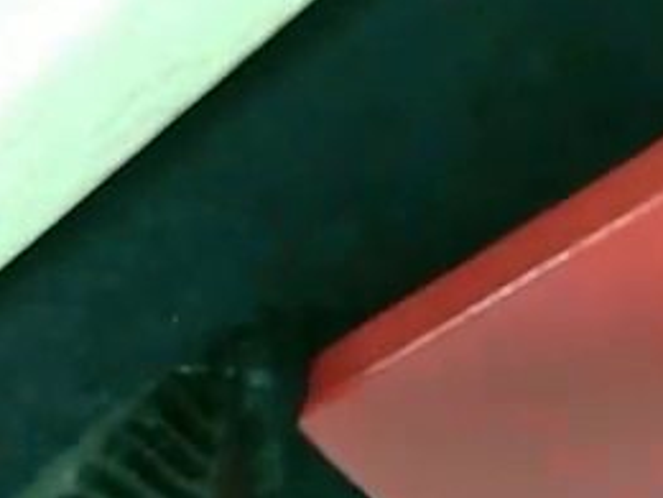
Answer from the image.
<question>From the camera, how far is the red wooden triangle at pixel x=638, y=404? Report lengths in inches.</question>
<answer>4.4 inches</answer>
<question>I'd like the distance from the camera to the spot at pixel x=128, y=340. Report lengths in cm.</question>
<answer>12.6 centimeters</answer>
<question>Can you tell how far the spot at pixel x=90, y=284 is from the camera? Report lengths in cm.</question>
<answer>12.2 centimeters</answer>
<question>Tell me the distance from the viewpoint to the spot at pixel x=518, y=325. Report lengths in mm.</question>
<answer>108 millimeters</answer>
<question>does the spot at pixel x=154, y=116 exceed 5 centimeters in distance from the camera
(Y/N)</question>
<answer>Y</answer>
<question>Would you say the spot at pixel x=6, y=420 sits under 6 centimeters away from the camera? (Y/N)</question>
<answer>N</answer>
